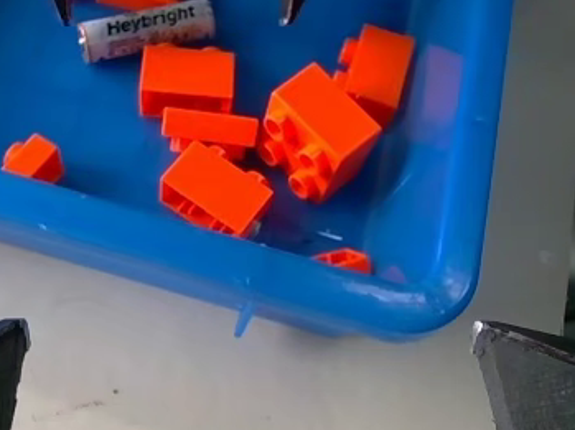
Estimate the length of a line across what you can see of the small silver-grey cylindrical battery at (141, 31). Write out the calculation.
Physical size ≈ 4.7 cm
Opposite edges: (80, 44), (213, 16)
Size in the image = √((213 - 80)² + (44 - 16)²) = 136 px
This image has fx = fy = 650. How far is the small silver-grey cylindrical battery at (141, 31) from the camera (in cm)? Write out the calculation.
Distance = focal length · physical size / size in the image = 650 · 4.7 / 136 = 22.5 cm
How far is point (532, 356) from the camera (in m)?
0.086
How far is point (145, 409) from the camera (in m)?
0.195
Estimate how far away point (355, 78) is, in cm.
21.2
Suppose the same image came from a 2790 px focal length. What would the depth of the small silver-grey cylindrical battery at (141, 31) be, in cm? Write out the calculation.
Distance = focal length · physical size / size in the image = 2790 · 4.7 / 136 = 96.4 cm
